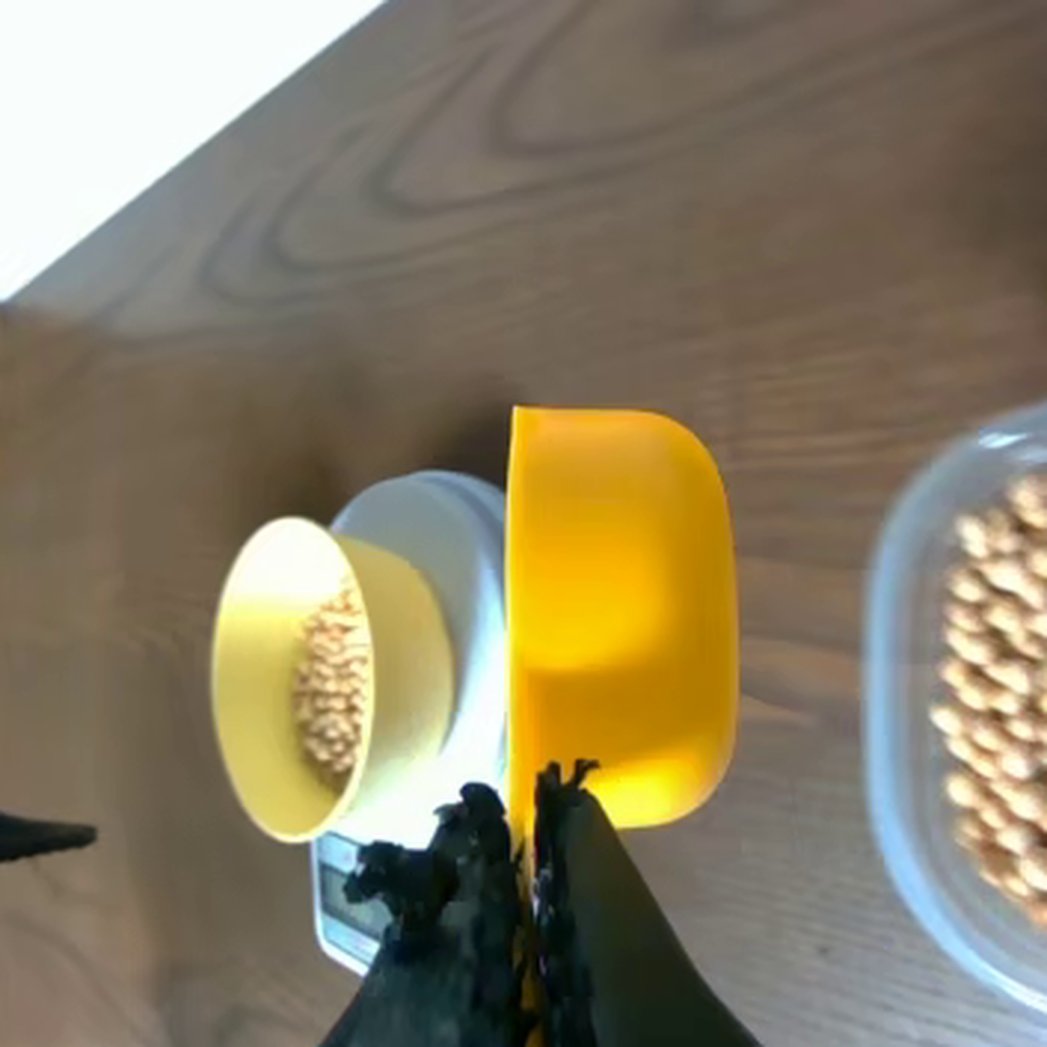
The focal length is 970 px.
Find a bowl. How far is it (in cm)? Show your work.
Position in the image: (298, 565)
Opposite edges: (332, 535), (332, 826)
Size in the image = 826 - 535 = 291 px
True size ≈ 10.9 cm
Distance = focal length * true size / size in the image = 970 * 10.9 / 291 = 36.3 cm
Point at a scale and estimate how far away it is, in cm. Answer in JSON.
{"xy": [428, 514], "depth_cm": 37.4}
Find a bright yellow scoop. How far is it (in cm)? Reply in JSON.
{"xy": [618, 547], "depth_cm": 11.9}
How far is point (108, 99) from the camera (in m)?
0.611
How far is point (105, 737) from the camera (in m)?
0.712
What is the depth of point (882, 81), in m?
0.289
